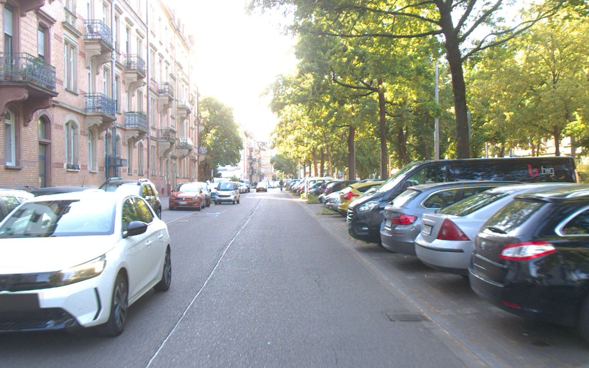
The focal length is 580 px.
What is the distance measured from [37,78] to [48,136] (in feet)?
12.5

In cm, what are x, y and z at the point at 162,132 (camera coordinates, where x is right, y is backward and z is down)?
(-1110, -4922, -415)

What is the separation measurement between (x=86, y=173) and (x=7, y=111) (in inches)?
337

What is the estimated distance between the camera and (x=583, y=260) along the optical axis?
17.4 ft

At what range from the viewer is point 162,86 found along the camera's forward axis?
49203 millimetres

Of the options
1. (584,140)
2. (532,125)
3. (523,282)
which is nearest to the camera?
(523,282)

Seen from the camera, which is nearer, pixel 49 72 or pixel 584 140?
pixel 49 72

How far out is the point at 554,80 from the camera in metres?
31.9

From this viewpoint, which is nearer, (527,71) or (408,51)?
(408,51)

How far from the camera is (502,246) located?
5.80m

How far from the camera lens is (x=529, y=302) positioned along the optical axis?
5.35m

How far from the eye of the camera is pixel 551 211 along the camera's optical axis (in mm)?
5622

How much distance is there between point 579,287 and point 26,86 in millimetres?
19880

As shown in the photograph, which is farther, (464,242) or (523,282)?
(464,242)

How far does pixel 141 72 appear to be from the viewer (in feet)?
129

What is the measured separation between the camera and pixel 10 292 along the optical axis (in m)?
5.30

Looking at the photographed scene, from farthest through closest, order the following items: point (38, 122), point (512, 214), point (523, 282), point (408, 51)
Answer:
point (38, 122), point (408, 51), point (512, 214), point (523, 282)

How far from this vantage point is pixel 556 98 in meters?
28.0

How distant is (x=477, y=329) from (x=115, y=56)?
3399 cm

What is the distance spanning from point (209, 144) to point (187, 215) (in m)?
49.3

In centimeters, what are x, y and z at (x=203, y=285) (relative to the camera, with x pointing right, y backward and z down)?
(-139, -891, 148)

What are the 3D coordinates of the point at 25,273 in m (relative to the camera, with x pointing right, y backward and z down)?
(-2.48, -5.39, 0.78)

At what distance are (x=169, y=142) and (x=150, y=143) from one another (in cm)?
331
